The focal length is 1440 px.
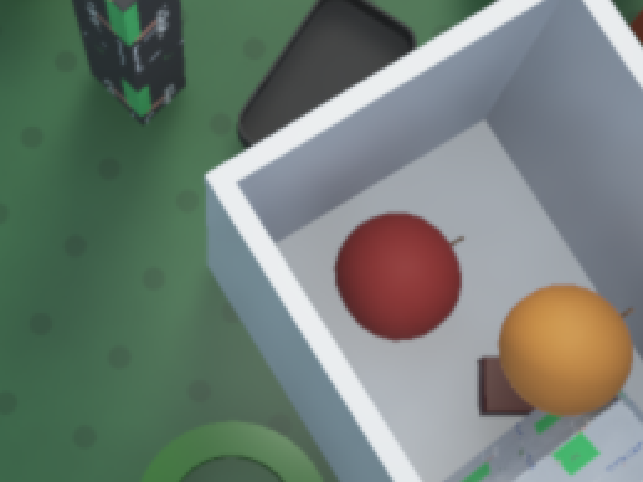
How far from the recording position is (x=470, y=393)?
866 millimetres

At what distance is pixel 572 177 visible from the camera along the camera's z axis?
821 mm

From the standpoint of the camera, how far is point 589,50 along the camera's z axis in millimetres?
712

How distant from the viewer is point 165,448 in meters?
0.83

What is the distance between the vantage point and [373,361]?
0.87 metres

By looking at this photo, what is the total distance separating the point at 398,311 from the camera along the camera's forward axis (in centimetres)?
80.8
